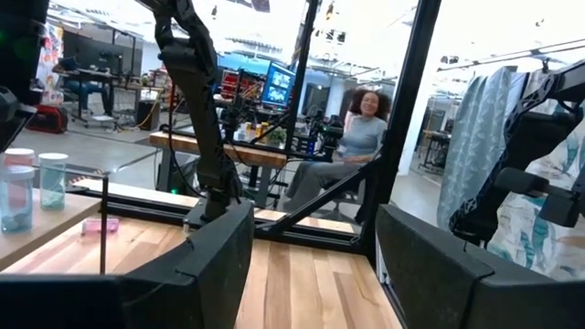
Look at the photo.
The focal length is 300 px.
Query: Along the gripper's pointing direction, would the white cap seen at [47, 158] lie beyond a 90 mm advance?
Result: Yep.
Query: Where is the white cap seen at [47, 158] left-right relative to the gripper fingers, and how far? Answer in a sentence.
Result: The side-to-side move that centers the gripper on the white cap seen at [47, 158] is 287 mm left.
